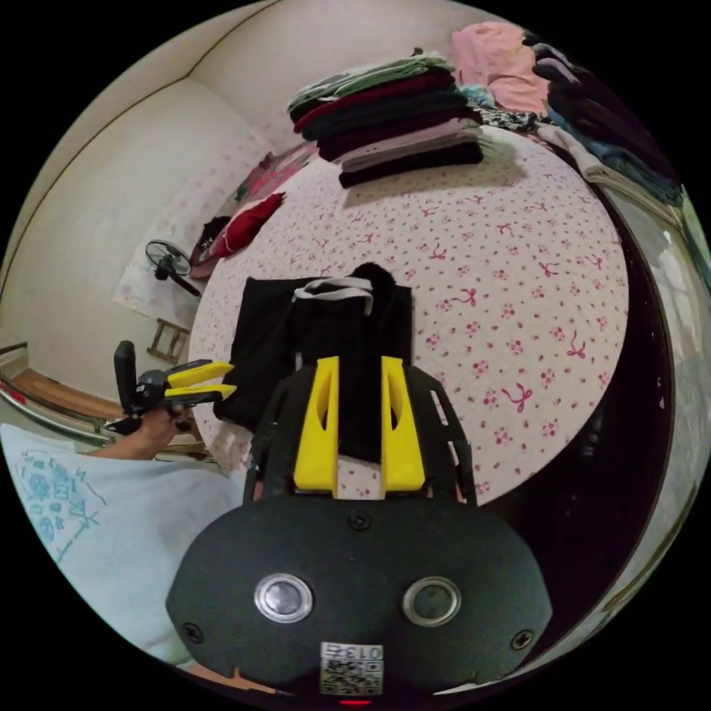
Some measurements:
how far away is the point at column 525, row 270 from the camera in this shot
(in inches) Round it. Estimated at 8 inches.
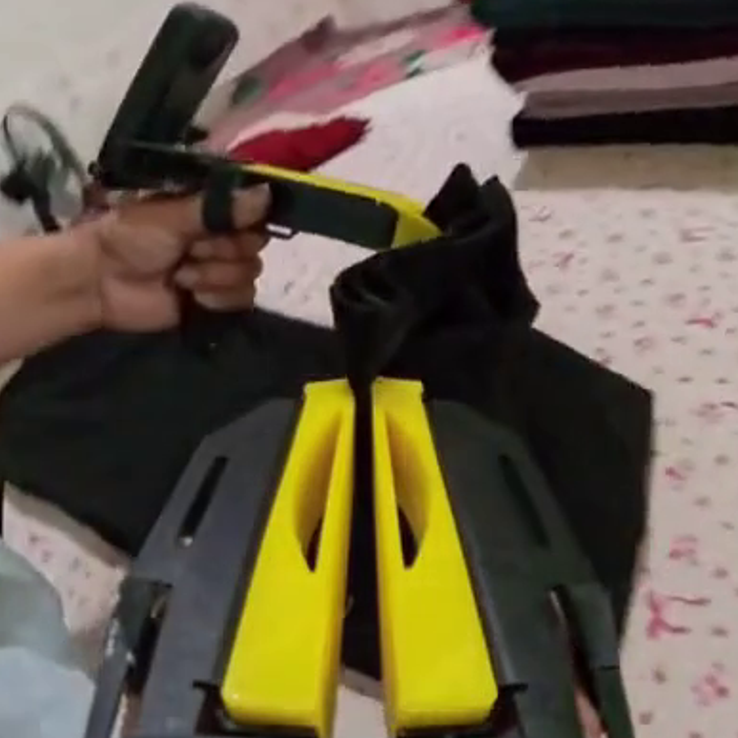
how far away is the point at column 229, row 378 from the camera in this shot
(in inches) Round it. Estimated at 21 inches.
